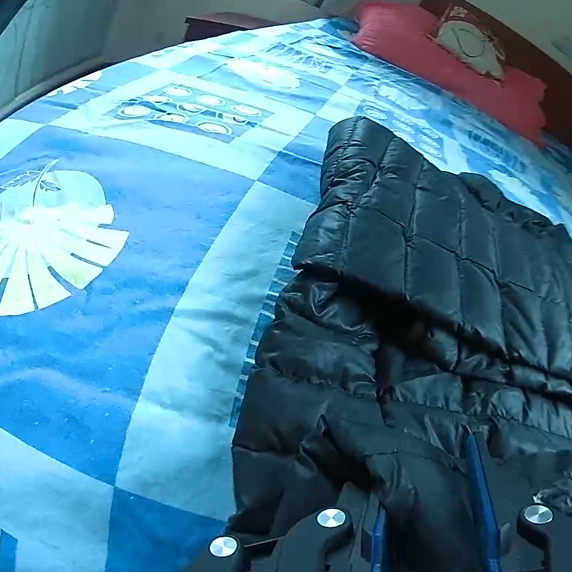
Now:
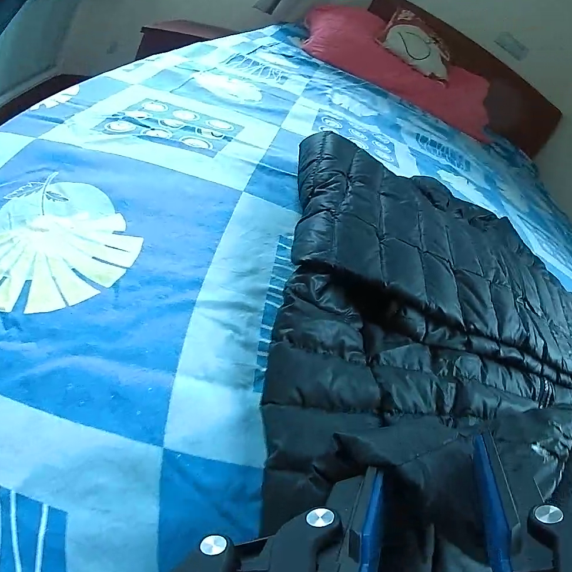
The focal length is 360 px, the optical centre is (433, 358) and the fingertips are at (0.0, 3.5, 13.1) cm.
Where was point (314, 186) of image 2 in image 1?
[335, 175]
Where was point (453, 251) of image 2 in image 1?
[499, 259]
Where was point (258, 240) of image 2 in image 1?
[265, 237]
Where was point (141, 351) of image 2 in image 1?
[103, 368]
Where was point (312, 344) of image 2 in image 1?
[304, 372]
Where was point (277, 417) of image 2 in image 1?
[246, 465]
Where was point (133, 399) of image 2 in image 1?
[88, 424]
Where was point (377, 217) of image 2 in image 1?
[406, 214]
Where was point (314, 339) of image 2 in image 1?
[307, 365]
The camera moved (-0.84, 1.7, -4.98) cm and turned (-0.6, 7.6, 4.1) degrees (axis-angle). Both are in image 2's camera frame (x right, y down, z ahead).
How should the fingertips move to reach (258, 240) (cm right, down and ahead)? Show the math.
In image 1: (265, 237)
Lens distortion: noticeable, but triangulation still works here
Corrected for the turn = (265, 237) rotated by (0.6, -7.6, -4.1) degrees = (193, 238)
Shift in x = 193 − 258 = -65 px
Pixels from centre = 193 − 433 = -240 px
Depth = (focal length × move right − pixels from centre × move ahead) / shift = (360 × (-0.84) − (-240) × (-4.98)) / (-65) = (-302.4 − 1195.2) / (-65) = -1497.6 / (-65) = 23.0 cm
Right of the camera ≈ -12.8 cm
Down from the camera ≈ -8.7 cm
Offset = (right, down, depth) − fingertips = (-12.8, -8.7, 23.0) − (0.0, 3.5, 13.1) = (-12.8, -12.2, 9.9) cm
Between the fingers? no
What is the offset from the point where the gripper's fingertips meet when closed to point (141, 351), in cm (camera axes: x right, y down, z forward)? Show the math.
In image 1: (103, 368)
Lens distortion: too large to triangulate
Depth by eye ≈ 13.7 cm
Right of the camera ≈ -14.8 cm
Down from the camera ≈ -0.3 cm
Offset = (right, down, depth) − fingertips = (-14.8, -0.3, 13.7) − (0.0, 3.5, 13.1) = (-14.8, -3.8, 0.6) cm
Between the fingers? no
